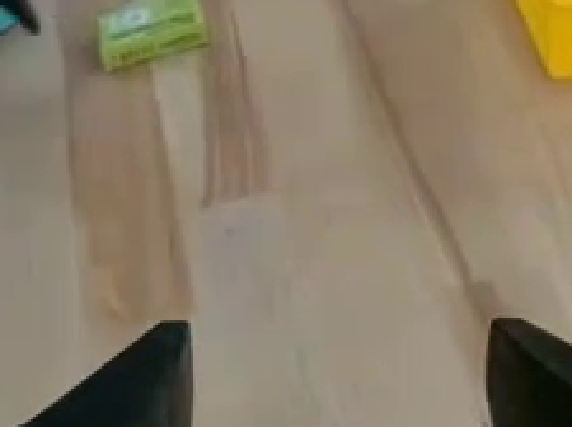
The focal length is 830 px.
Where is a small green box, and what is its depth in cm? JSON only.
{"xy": [151, 29], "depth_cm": 39.1}
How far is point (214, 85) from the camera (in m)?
0.382
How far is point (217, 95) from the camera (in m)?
0.378
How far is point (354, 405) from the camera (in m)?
0.289
